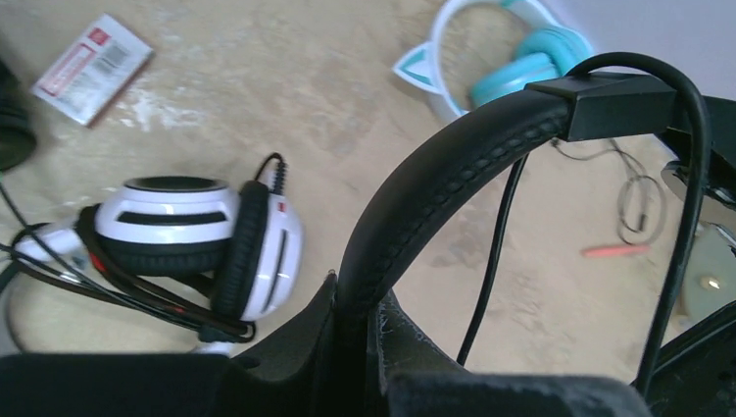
> In this picture, how far from the camera is the small red-and-white packet?
Around 30.5 centimetres
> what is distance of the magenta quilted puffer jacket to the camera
There isn't a magenta quilted puffer jacket in this view.
> Identify whichever of pixel column 59, row 138 and pixel column 148, row 260 lies farther from the camera.
Pixel column 59, row 138
